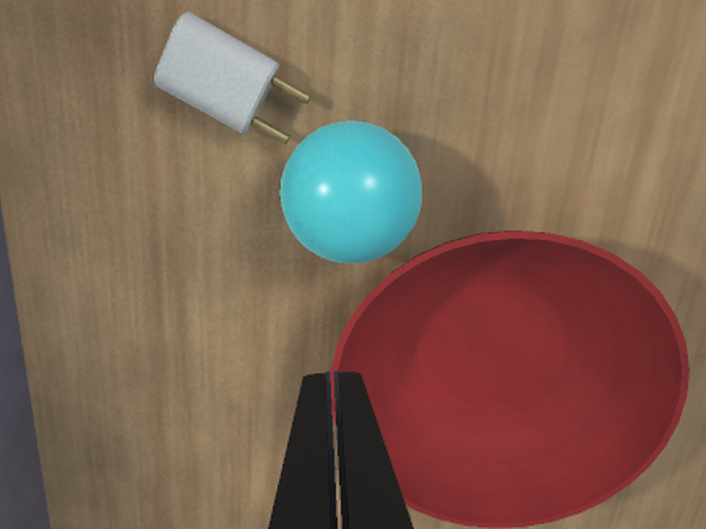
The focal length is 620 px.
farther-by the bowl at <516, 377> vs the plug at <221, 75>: 0.064 metres
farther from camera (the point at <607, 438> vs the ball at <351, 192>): the point at <607, 438>
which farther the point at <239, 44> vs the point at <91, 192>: the point at <91, 192>
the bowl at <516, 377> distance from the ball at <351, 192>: 0.144 metres
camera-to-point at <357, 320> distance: 0.262 metres
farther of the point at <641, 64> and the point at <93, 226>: the point at <93, 226>
